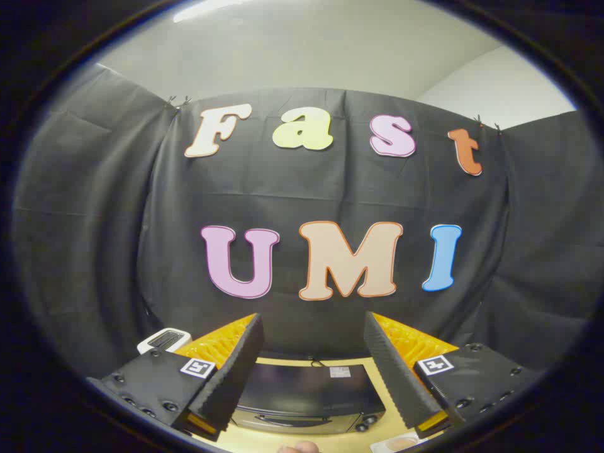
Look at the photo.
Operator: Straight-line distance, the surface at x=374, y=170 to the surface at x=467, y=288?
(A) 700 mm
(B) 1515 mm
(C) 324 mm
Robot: (A)
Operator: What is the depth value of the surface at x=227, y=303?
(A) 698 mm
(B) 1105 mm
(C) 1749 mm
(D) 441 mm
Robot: (A)
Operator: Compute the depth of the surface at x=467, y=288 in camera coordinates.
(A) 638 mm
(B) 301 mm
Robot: (A)
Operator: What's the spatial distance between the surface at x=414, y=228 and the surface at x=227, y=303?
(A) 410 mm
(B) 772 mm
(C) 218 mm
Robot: (B)
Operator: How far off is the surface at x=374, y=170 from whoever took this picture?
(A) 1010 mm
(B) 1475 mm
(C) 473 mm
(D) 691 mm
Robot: (D)
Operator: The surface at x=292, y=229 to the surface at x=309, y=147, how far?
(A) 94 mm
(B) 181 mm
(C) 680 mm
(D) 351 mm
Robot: (D)
